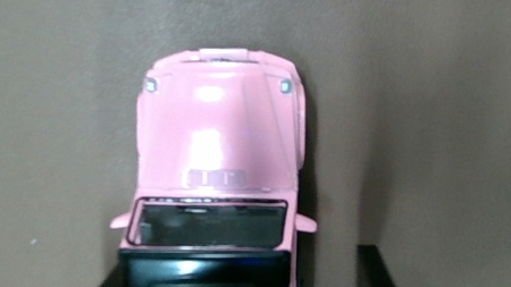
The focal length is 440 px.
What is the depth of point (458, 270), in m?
0.159
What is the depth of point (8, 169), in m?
0.159
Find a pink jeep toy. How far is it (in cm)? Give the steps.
Pixel: (211, 225)
Endpoints: (132, 205), (295, 205)
Apparent size = 295 − 132 = 163 px
Actual size ≈ 4.8 cm
Depth = focal length × actual size ÷ apparent size = 440 × 4.8 ÷ 163 = 13.0 cm
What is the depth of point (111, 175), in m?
0.159
